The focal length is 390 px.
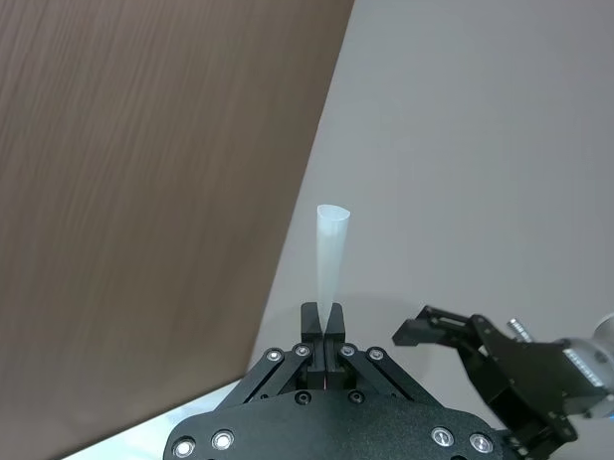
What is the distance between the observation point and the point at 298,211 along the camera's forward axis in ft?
2.683

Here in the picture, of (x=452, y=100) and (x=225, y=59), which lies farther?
(x=452, y=100)

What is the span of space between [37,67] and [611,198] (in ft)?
2.481

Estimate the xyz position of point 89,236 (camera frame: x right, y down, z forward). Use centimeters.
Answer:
(-22.5, 0.7, 40.1)

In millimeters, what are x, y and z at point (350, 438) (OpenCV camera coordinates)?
(14, 66, 124)

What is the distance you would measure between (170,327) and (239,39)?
1.359 feet

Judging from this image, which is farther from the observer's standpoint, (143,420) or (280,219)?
(280,219)

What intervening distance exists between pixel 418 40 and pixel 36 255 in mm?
694

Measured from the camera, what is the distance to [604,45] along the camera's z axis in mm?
603

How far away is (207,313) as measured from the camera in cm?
64.2

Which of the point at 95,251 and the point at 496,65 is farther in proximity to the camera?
the point at 496,65

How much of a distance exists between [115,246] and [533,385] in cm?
41.4

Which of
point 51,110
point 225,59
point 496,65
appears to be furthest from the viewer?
point 496,65

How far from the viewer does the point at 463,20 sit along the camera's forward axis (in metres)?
0.688

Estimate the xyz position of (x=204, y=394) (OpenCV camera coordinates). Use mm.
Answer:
(-184, 296, 698)

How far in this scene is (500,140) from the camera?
0.670 meters

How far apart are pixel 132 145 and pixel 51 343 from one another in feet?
0.722

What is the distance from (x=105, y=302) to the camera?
44.5 centimetres

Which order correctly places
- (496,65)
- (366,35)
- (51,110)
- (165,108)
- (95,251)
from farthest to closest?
(366,35), (496,65), (165,108), (95,251), (51,110)

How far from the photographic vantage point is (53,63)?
0.324m

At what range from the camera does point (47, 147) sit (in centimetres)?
33.9

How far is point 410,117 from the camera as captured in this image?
730 mm

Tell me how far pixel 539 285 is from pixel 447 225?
0.180 metres
